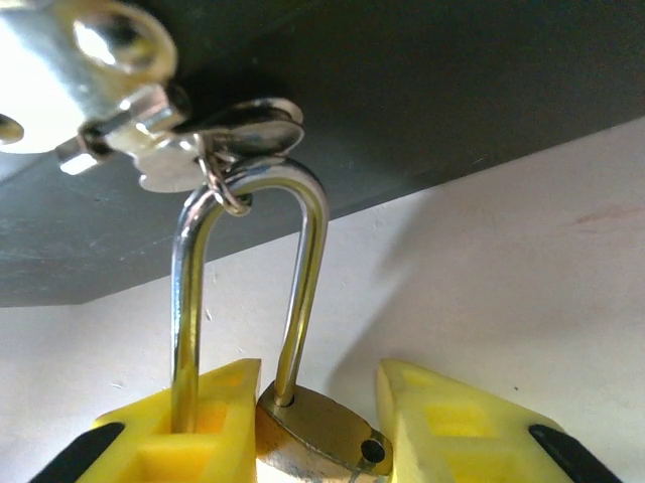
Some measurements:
<question>Tell me the distance from the viewpoint to the brass padlock at (312, 443). Say it as you would aloud.</question>
<answer>Eight centimetres</answer>
<question>Tell me the distance from the viewpoint to the surface at (454, 230). Say it as you would aloud.</question>
<answer>Nine centimetres</answer>
<question>Tell me the distance from the viewpoint to the dark painted box at (423, 91). Say it as you would aloud.</question>
<answer>Six centimetres</answer>
<question>Tell me the distance from the viewpoint to the surface at (598, 243). Say it as you would aloud.</question>
<answer>Eight centimetres</answer>
<question>Tell me the distance from the viewpoint to the metal hasp at (60, 60). Say it as you would aloud.</question>
<answer>Four centimetres</answer>
<question>Tell me the distance from the viewpoint to the surface at (596, 295). Say it as you would aloud.</question>
<answer>Eight centimetres</answer>
